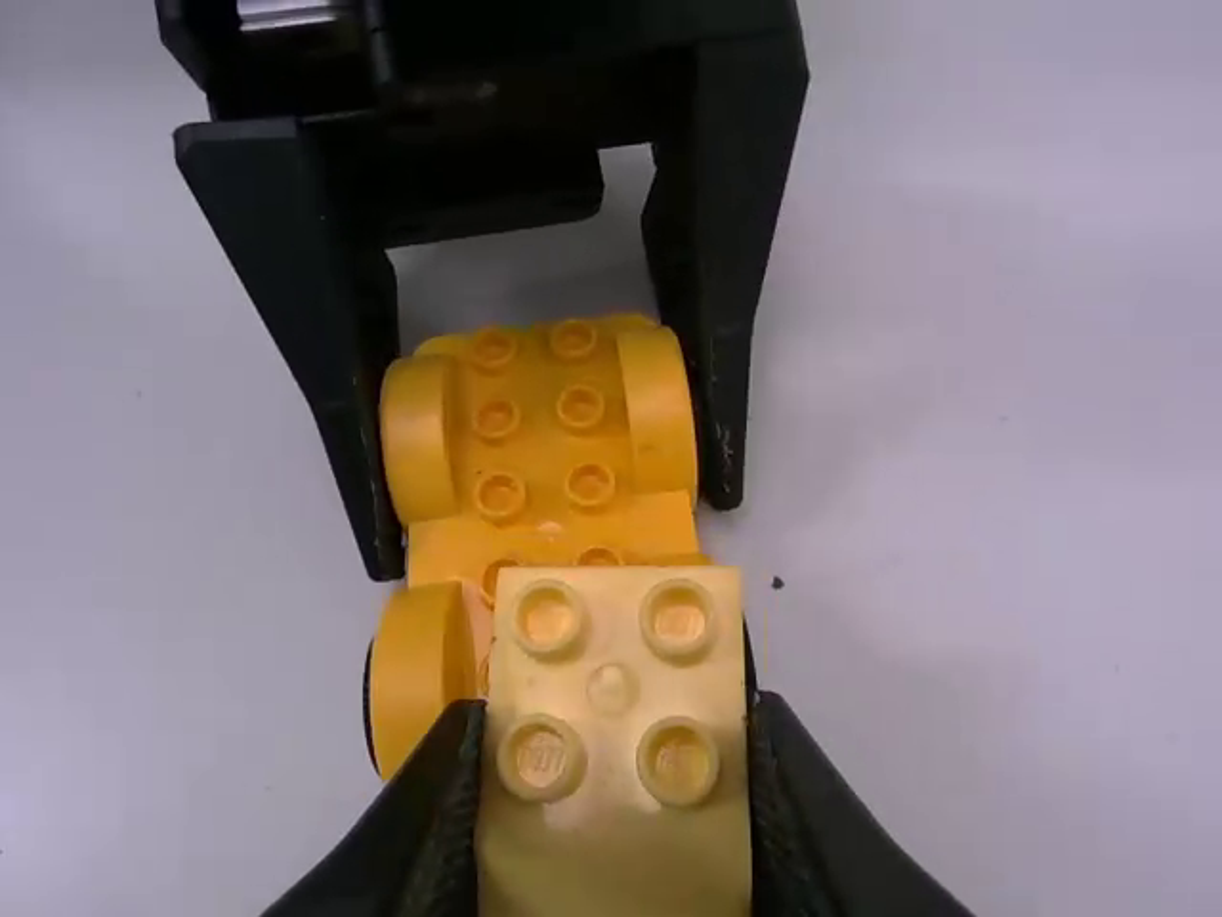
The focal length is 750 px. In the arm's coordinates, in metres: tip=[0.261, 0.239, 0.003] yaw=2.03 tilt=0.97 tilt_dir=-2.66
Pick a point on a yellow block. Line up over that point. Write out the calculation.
Yellow block: at (613, 801)
Spot straight below the gripper: (618, 741)
Offset right in the image ≈ 0.000 m
Offset up in the image ≈ -0.008 m
Image right, in the arm's axes = (cos(yaw), sin(yaw)) = (cos(2.03), sin(2.03)) = (-0.443, 0.896)
Image up, in the arm's axes = (-sin(yaw), cos(yaw)) = (-0.896, -0.443)
Move = offset right × image right + offset up × image up = 0.000 × (-0.443, 0.896) + (-0.008) × (-0.896, -0.443) = (0.007, 0.004) m
New position = tip + move = (0.261, 0.239) + (0.007, 0.004) = (0.268, 0.243) m
Length of the move = √(0.007² + 0.004²) = 0.008 m
Lined up before moving (within 0.02 m)? 0.008 < 0.02, so yes
